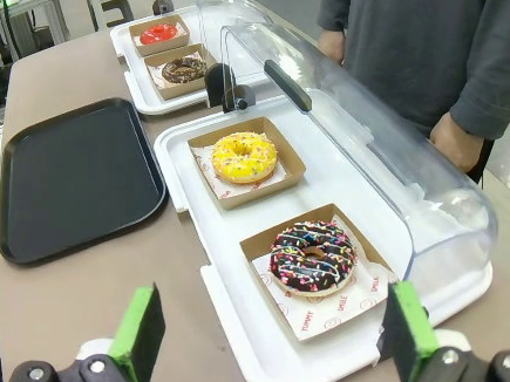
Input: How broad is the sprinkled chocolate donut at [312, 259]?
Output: About 9.1 centimetres across.
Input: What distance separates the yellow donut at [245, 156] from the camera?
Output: I'd estimate 59.2 centimetres.
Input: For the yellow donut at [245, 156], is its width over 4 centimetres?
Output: yes
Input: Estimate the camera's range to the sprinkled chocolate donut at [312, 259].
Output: 44.4 centimetres, roughly.
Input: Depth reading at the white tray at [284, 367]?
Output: 38.3 centimetres.
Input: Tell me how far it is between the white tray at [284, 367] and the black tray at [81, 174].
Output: About 44.2 centimetres apart.
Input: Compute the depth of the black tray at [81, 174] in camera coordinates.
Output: 64.0 centimetres or so.
